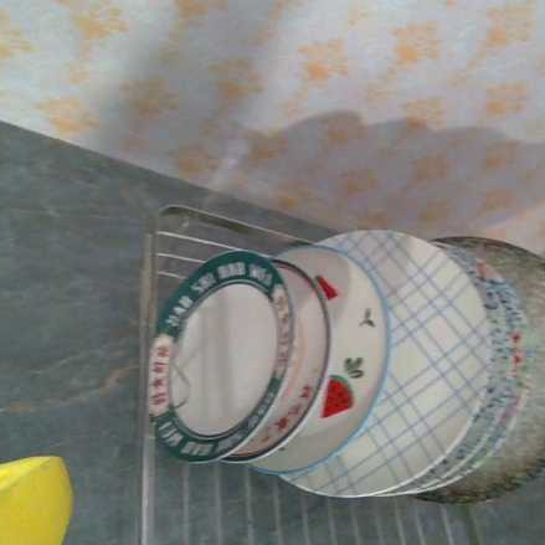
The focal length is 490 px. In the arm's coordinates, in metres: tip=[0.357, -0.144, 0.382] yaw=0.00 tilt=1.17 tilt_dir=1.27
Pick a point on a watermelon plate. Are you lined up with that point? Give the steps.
Watermelon plate: pixel (350, 374)
Going straight down, the gripper lands: below the image
Offset right in the image: about 0.179 m
Offset up in the image: about 0.158 m
Image right, in the arm's axes = (cos(yaw), sin(yaw)) = (cos(0.00), sin(0.00)) = (1.000, 0.000)
Image up, in the arm's axes = (-sin(yaw), cos(yaw)) = (0.000, 1.000)
Move = offset right * image right + offset up * image up = 0.179 * (1.000, 0.000) + 0.158 * (0.000, 1.000) = (0.179, 0.158) m
Target = tip + move = (0.357, -0.144) + (0.179, 0.158) = (0.536, 0.014) m
Distance to move = sqrt(0.179^2 + 0.158^2) = 0.239 m
Lined up (within 0.02 m)? 0.239 >= 0.02, so no
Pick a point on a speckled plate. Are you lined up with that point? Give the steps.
Speckled plate: pixel (544, 348)
Going straight down, the gripper lands: below the image
Offset right in the image: about 0.332 m
Offset up in the image: about 0.190 m
Image right, in the arm's axes = (cos(yaw), sin(yaw)) = (cos(0.00), sin(0.00)) = (1.000, 0.000)
Image up, in the arm's axes = (-sin(yaw), cos(yaw)) = (0.000, 1.000)
Move = offset right * image right + offset up * image up = 0.332 * (1.000, 0.000) + 0.190 * (0.000, 1.000) = (0.332, 0.190) m
Target = tip + move = (0.357, -0.144) + (0.332, 0.190) = (0.689, 0.046) m
Distance to move = sqrt(0.332^2 + 0.190^2) = 0.383 m
Lined up (within 0.02 m)? 0.383 >= 0.02, so no
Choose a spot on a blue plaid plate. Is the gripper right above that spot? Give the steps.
Blue plaid plate: pixel (433, 348)
Going straight down, the gripper lands: below the image
Offset right in the image: about 0.244 m
Offset up in the image: about 0.186 m
Image right, in the arm's axes = (cos(yaw), sin(yaw)) = (cos(0.00), sin(0.00)) = (1.000, 0.000)
Image up, in the arm's axes = (-sin(yaw), cos(yaw)) = (0.000, 1.000)
Move = offset right * image right + offset up * image up = 0.244 * (1.000, 0.000) + 0.186 * (0.000, 1.000) = (0.244, 0.186) m
Target = tip + move = (0.357, -0.144) + (0.244, 0.186) = (0.601, 0.042) m
Distance to move = sqrt(0.244^2 + 0.186^2) = 0.307 m
Lined up (within 0.02 m)? 0.307 >= 0.02, so no
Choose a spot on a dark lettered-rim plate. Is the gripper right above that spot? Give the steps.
Dark lettered-rim plate: pixel (221, 360)
Going straight down, the gripper lands: below the image
Offset right in the image: about 0.093 m
Offset up in the image: about 0.174 m
Image right, in the arm's axes = (cos(yaw), sin(yaw)) = (cos(0.00), sin(0.00)) = (1.000, 0.000)
Image up, in the arm's axes = (-sin(yaw), cos(yaw)) = (0.000, 1.000)
Move = offset right * image right + offset up * image up = 0.093 * (1.000, 0.000) + 0.174 * (0.000, 1.000) = (0.093, 0.174) m
Target = tip + move = (0.357, -0.144) + (0.093, 0.174) = (0.450, 0.030) m
Distance to move = sqrt(0.093^2 + 0.174^2) = 0.197 m
Lined up (within 0.02 m)? 0.197 >= 0.02, so no
